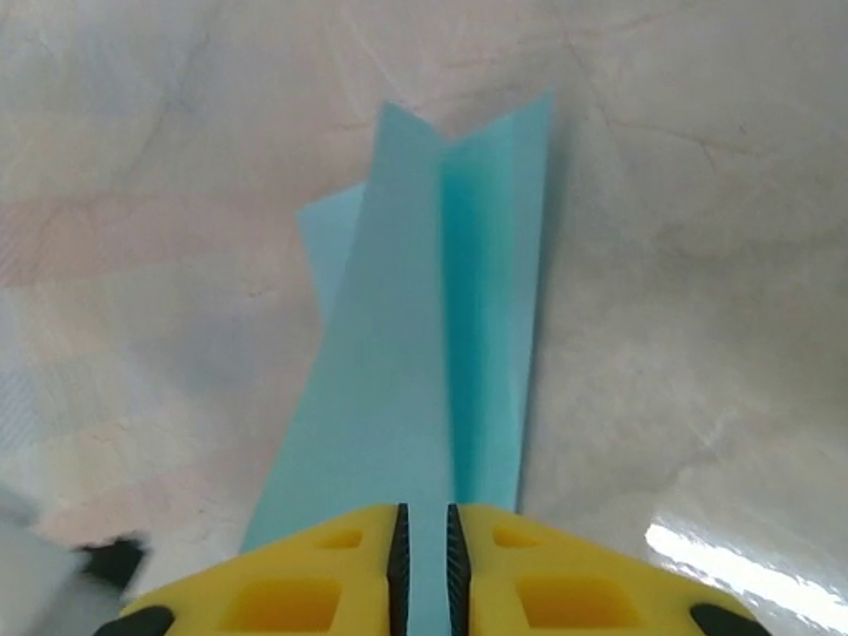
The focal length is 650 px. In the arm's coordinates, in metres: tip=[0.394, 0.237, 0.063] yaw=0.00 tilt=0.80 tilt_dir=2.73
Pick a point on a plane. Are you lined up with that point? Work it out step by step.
Plane: at (433, 322)
Where the gripper would land, going straight down: (598, 438)
Offset right in the picture: about -0.036 m
Offset up in the picture: about 0.019 m
Picture right, in the arm's axes = (cos(yaw), sin(yaw)) = (cos(0.00), sin(0.00)) = (1.000, 0.000)
Picture up, in the arm's axes = (-sin(yaw), cos(yaw)) = (0.000, 1.000)
Move = offset right * picture right + offset up * picture up = -0.036 * (1.000, 0.000) + 0.019 * (0.000, 1.000) = (-0.036, 0.019) m
Target = tip + move = (0.394, 0.237) + (-0.036, 0.019) = (0.358, 0.256) m
Distance to move = sqrt((-0.036)^2 + 0.019^2) = 0.041 m
Lined up (within 0.02 m)? 0.041 >= 0.02, so no
